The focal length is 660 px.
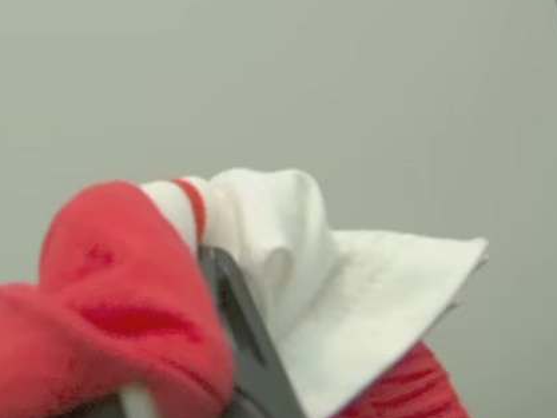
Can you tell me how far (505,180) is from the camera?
649 millimetres

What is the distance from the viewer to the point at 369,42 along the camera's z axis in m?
0.61

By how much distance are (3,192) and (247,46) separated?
0.26 m

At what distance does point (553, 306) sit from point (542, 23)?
0.26 metres

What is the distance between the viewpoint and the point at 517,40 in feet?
2.05

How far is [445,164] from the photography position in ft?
2.09

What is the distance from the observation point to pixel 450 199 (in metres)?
0.65

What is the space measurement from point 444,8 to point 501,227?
0.21 meters

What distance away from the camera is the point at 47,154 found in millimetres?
580

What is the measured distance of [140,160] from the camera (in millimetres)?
594

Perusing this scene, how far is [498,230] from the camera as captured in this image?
0.66 m

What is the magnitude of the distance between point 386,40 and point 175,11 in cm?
18.8

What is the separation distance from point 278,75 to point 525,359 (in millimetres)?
371

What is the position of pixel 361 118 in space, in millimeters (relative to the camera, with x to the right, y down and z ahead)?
(72, -82, 618)

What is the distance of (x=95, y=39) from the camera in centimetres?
56.8

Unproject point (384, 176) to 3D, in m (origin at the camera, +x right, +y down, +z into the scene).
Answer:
(0.094, -0.029, 0.632)

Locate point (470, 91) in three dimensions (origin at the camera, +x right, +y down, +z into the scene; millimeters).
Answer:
(167, -104, 628)
